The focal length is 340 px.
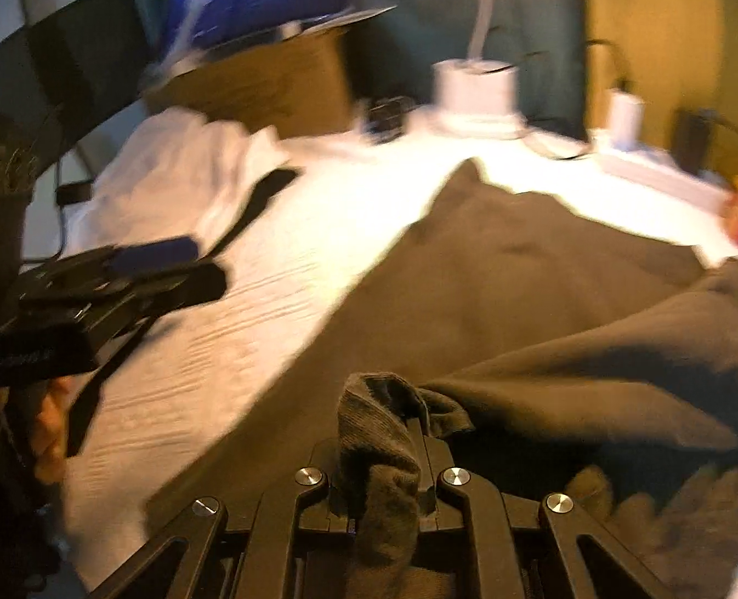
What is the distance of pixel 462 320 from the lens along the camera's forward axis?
0.521 ft

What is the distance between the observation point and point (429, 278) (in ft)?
0.585

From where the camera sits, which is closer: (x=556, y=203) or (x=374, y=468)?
(x=374, y=468)

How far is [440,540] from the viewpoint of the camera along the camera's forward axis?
5.9cm

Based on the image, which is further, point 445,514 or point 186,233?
point 186,233

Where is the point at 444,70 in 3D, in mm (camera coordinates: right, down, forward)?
(81, -258, 309)

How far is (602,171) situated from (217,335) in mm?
362

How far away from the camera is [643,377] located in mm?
89

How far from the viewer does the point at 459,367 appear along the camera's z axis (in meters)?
0.142

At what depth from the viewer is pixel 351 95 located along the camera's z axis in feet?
1.188

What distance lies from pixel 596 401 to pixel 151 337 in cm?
25.3

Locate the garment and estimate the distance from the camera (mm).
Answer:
(520, 271), 172 mm

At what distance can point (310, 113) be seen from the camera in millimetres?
339

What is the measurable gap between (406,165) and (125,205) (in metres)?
0.273

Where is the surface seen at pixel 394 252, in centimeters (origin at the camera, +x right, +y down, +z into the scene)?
(1.6, -2.9, 20.7)

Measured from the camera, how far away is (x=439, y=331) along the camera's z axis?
0.158 metres

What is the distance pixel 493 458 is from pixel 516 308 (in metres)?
0.081

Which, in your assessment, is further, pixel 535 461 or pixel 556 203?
pixel 556 203
